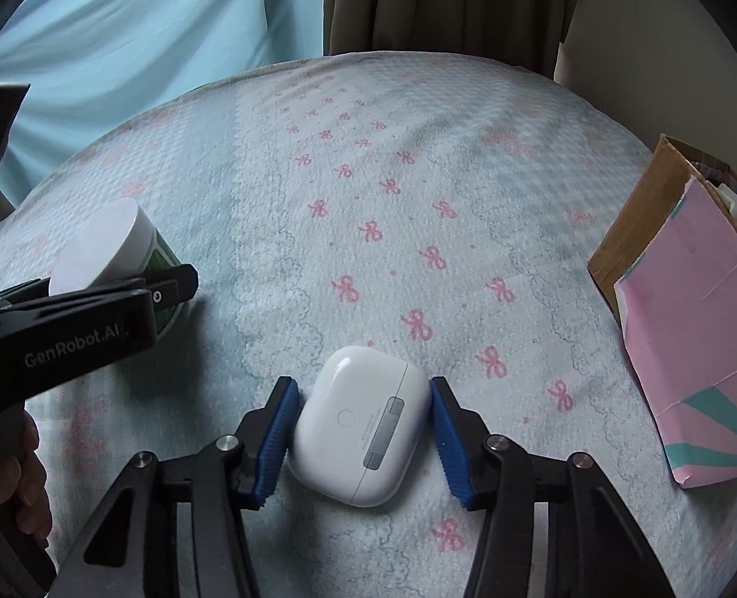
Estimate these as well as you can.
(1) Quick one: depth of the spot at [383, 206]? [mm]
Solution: 171 mm
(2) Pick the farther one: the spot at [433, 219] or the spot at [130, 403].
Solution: the spot at [433, 219]
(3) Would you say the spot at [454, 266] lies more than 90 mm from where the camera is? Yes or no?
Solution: yes
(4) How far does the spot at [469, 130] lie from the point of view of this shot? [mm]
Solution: 227 mm
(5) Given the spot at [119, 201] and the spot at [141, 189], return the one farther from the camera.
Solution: the spot at [141, 189]
